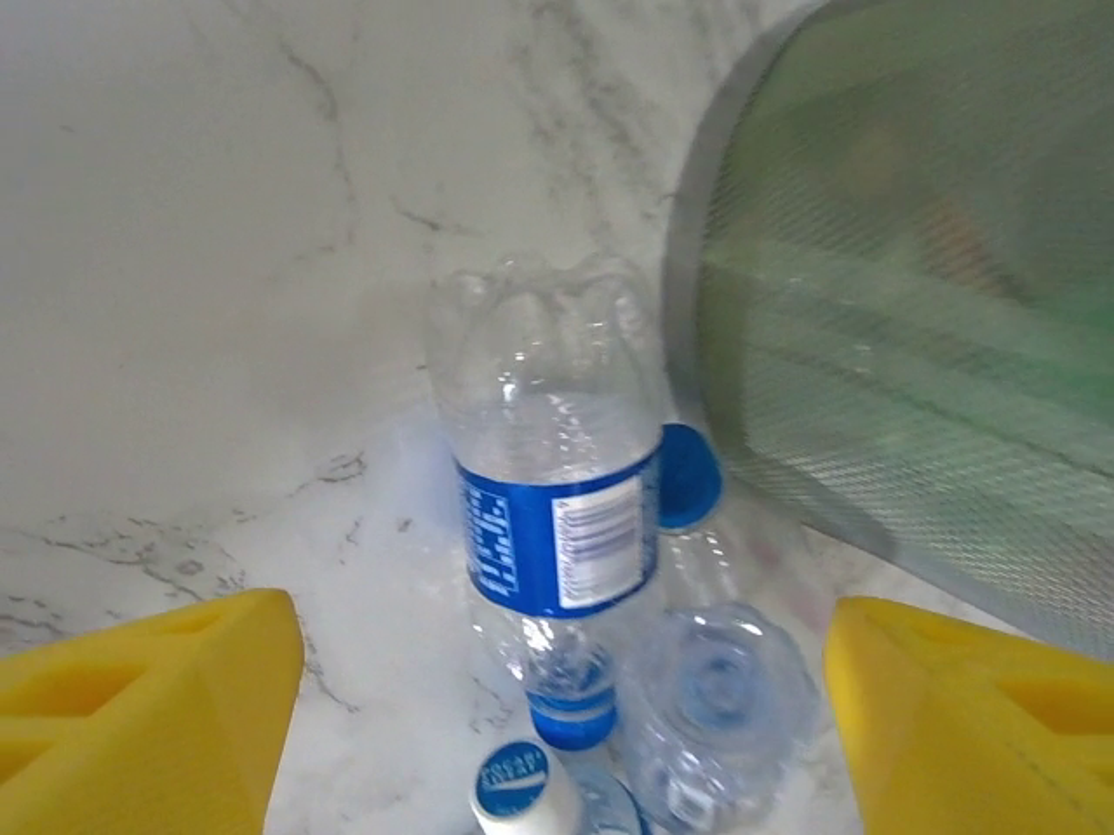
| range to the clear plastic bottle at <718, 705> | 17.1 centimetres |
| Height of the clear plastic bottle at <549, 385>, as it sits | 5.8 centimetres |
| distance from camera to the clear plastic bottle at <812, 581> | 35.6 centimetres |
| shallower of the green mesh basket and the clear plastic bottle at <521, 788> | the green mesh basket |
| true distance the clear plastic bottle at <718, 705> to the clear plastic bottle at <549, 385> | 9.1 centimetres |
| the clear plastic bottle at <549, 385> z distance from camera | 16.4 centimetres |
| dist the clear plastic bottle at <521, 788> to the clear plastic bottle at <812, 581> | 21.0 centimetres |
